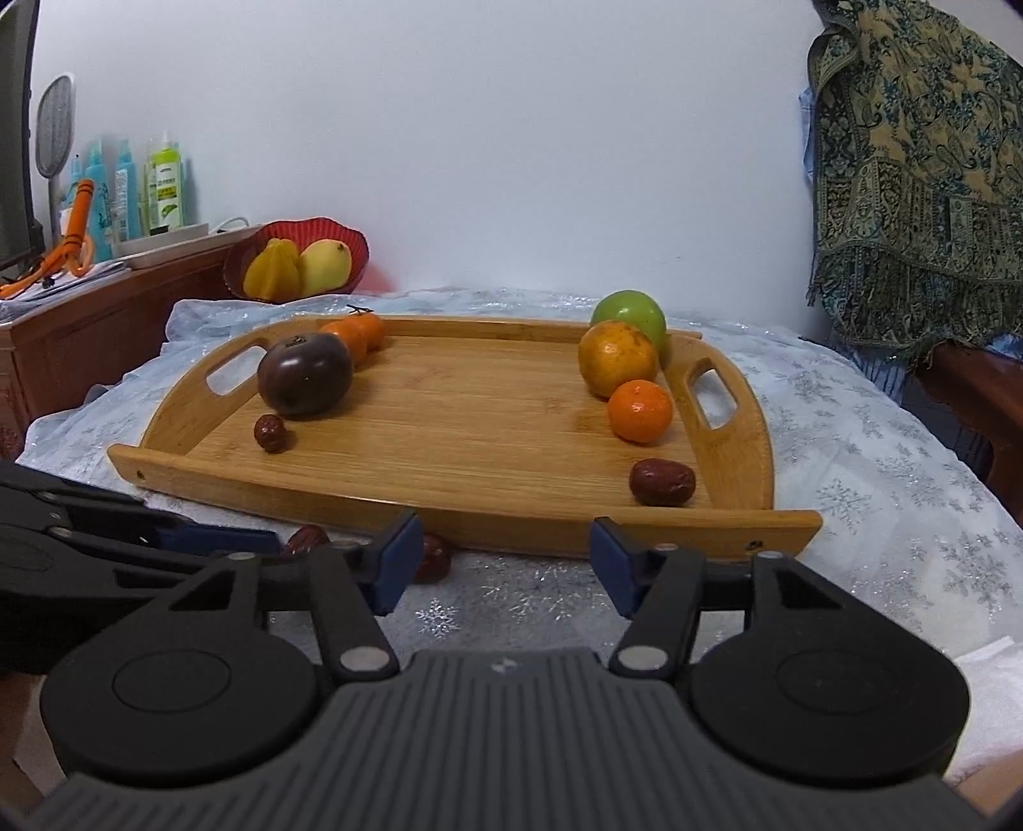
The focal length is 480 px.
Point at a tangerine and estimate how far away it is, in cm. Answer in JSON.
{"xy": [640, 411], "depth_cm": 24.7}
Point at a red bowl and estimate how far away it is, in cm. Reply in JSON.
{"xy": [247, 246], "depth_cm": 61.0}
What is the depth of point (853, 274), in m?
0.492
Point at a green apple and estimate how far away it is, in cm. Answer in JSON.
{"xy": [633, 307], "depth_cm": 32.5}
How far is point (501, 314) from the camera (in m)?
0.532
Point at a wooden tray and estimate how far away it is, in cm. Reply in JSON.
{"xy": [474, 422], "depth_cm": 27.8}
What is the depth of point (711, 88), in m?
0.550
